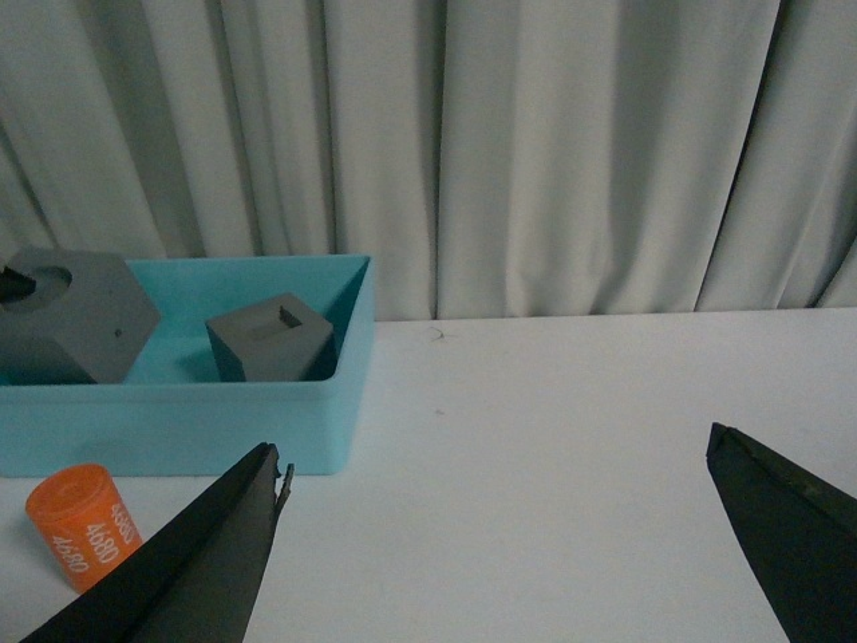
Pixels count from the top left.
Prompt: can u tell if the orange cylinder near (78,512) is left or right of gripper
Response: left

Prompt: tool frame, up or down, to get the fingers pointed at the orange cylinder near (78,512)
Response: down

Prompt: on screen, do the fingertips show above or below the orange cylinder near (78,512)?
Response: above

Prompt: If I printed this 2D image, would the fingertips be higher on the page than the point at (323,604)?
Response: yes

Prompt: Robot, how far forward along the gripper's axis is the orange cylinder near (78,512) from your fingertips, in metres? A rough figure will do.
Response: 0.15

